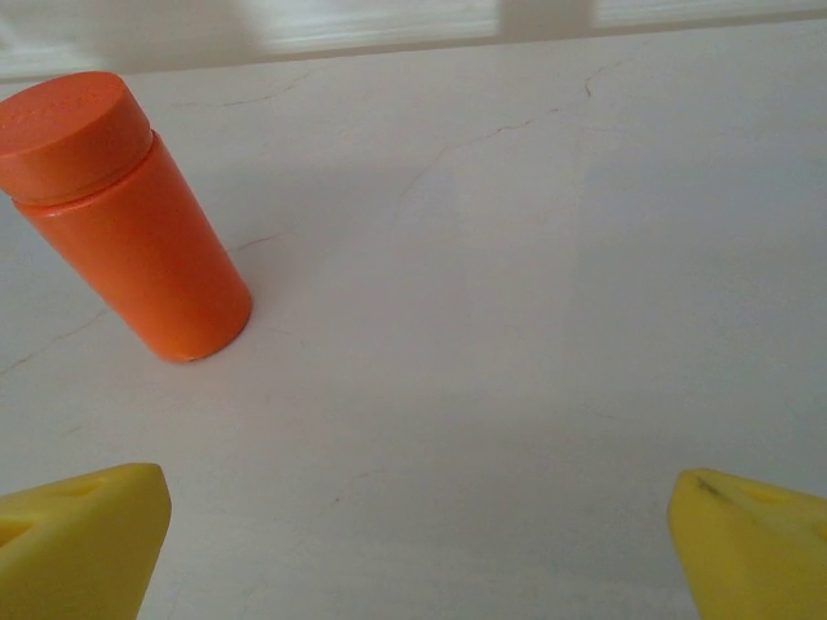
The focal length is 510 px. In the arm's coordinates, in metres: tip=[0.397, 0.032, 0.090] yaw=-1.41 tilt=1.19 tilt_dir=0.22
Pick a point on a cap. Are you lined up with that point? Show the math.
Cap: pixel (75, 132)
Going straight down, the gripper lands at: (454, 590)
Gap right in the image ≈ -0.099 m
Gap up in the image ≈ 0.101 m
Image right, in the arm's axes = (cos(yaw), sin(yaw)) = (cos(-1.41), sin(-1.41)) = (0.160, -0.987)
Image up, in the arm's axes = (-sin(yaw), cos(yaw)) = (0.987, 0.160)
Move = gap right × image right + gap up × image up = -0.099 × (0.160, -0.987) + 0.101 × (0.987, 0.160) = (0.084, 0.114) m
New position = tip + move = (0.397, 0.032) + (0.084, 0.114) = (0.481, 0.146) m
Length of the move = √(0.084² + 0.114²) = 0.142 m
Lined up (within 0.02 m)? 0.142 ≥ 0.02, so no
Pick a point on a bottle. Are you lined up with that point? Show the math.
Bottle: pixel (91, 175)
Going straight down, the gripper lands at: (454, 590)
Gap right in the image ≈ -0.102 m
Gap up in the image ≈ 0.098 m
Image right, in the arm's axes = (cos(yaw), sin(yaw)) = (cos(-1.41), sin(-1.41)) = (0.160, -0.987)
Image up, in the arm's axes = (-sin(yaw), cos(yaw)) = (0.987, 0.160)
Move = gap right × image right + gap up × image up = -0.102 × (0.160, -0.987) + 0.098 × (0.987, 0.160) = (0.080, 0.116) m
New position = tip + move = (0.397, 0.032) + (0.080, 0.116) = (0.477, 0.148) m
Length of the move = √(0.080² + 0.116²) = 0.141 m
Lined up (within 0.02 m)? 0.141 ≥ 0.02, so no
